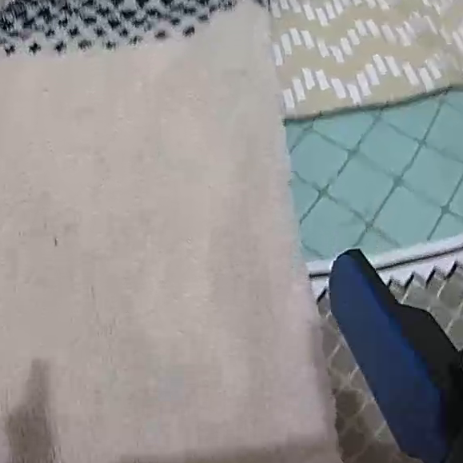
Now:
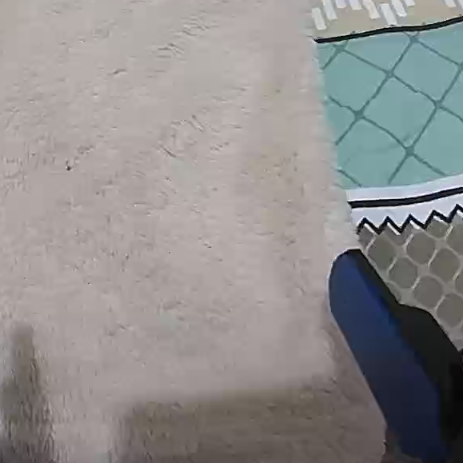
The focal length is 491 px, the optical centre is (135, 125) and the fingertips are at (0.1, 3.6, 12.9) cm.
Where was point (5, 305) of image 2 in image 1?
out of view
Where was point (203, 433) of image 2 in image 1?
out of view
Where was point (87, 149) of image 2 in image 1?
[73, 225]
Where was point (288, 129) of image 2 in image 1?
[257, 208]
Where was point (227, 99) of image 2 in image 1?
[202, 179]
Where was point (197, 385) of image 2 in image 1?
[175, 441]
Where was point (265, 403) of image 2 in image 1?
[235, 455]
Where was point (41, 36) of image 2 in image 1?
[29, 112]
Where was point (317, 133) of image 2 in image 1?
[284, 211]
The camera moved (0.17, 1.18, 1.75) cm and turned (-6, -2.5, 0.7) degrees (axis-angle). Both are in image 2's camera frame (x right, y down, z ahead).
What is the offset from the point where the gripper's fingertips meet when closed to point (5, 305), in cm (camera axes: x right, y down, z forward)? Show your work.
Same point in image 1: out of view, so can't triangulate
Depth ~ 16.0 cm
Right of the camera ~ -4.6 cm
Down from the camera ~ 6.4 cm
From the fingertips = (right, down, depth) - fingertips = (-4.6, 6.4, 16.0) - (0.1, 3.6, 12.9) = (-4.7, 2.8, 3.1) cm
Between the fingers? no
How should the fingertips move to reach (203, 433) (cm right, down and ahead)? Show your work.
Same point in image 1: out of view, so can't triangulate
Depth ~ 12.1 cm
Right of the camera ~ 2.0 cm
Down from the camera ~ 8.9 cm
From the fingertips = (right, down, depth) - fingertips = (2.0, 8.9, 12.1) - (0.1, 3.6, 12.9) = (1.9, 5.3, -0.8) cm
Between the fingers? no
